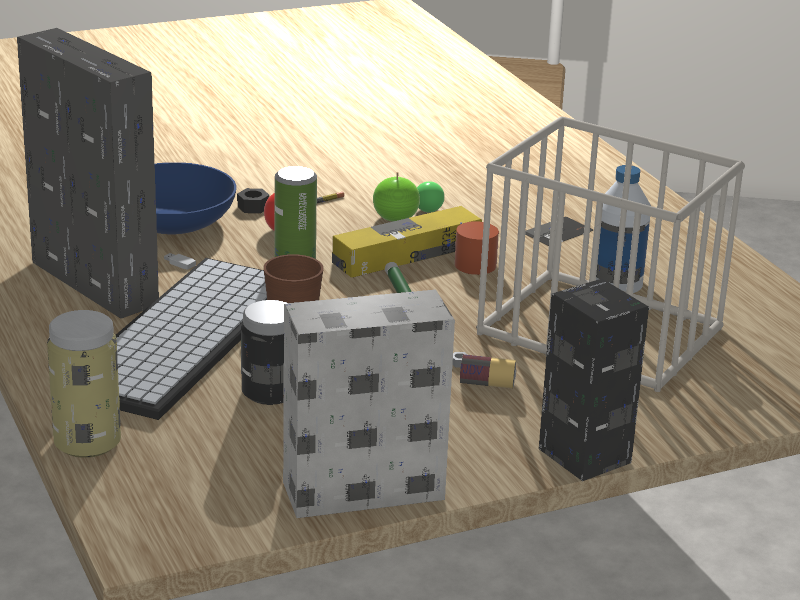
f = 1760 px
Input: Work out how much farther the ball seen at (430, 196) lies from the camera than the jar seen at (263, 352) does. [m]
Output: 0.48 metres
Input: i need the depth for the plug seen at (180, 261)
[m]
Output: 2.25 metres
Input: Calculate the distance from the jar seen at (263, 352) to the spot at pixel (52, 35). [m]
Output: 0.50 metres
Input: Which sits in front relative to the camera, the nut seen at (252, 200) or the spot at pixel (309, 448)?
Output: the spot at pixel (309, 448)
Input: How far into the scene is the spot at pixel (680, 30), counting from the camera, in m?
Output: 4.41 metres
